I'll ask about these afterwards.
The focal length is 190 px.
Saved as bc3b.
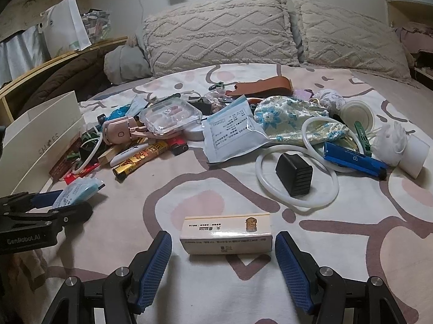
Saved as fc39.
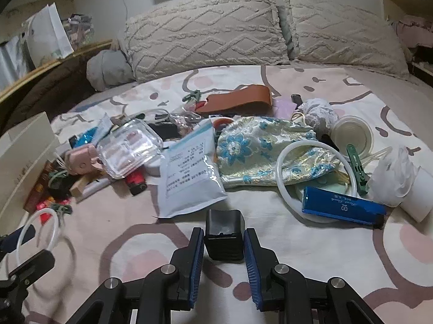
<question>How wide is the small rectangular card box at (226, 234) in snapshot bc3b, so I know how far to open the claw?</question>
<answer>~1.0 inches</answer>
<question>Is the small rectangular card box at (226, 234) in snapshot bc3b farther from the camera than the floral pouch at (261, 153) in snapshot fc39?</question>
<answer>No</answer>
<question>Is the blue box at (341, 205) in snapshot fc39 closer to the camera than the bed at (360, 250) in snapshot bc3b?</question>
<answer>No</answer>
